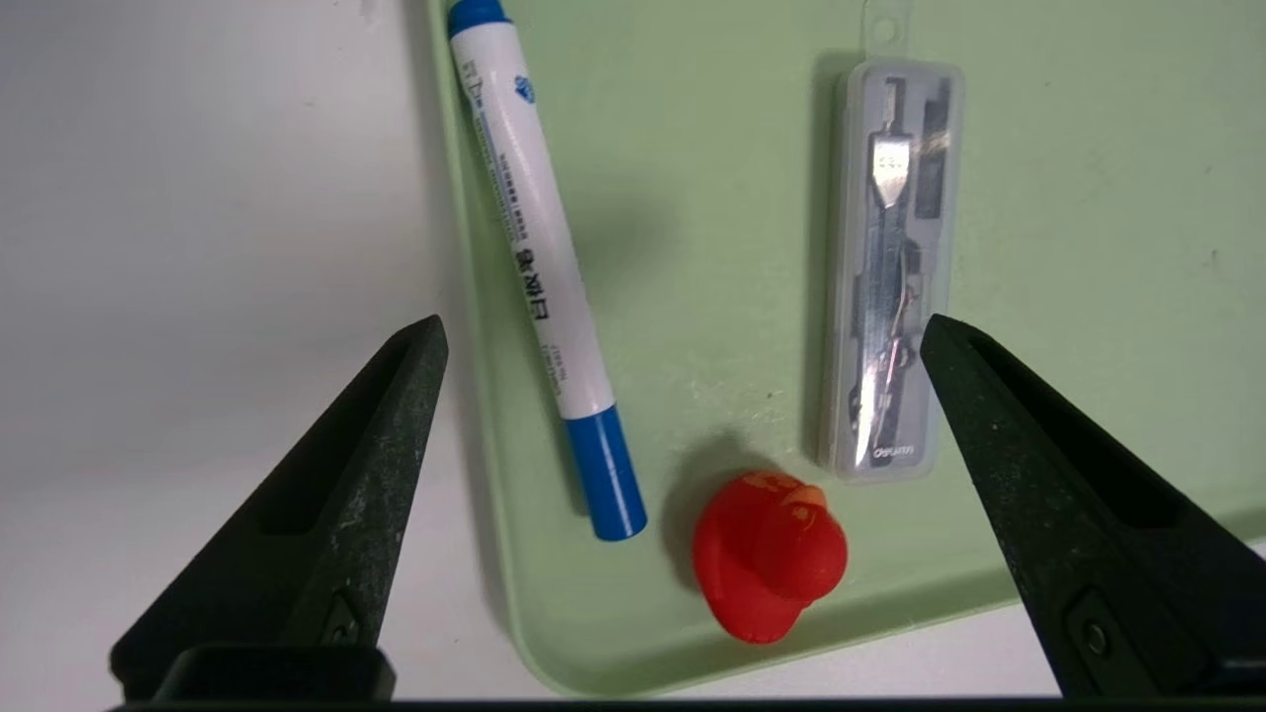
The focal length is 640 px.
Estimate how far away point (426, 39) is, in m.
0.17
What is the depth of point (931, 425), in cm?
20.4
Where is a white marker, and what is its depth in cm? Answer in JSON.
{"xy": [481, 33], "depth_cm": 15.6}
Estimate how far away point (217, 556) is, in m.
0.07
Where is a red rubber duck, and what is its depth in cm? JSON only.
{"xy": [771, 550], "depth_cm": 17.3}
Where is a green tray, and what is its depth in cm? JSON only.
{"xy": [1110, 248], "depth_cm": 22.7}
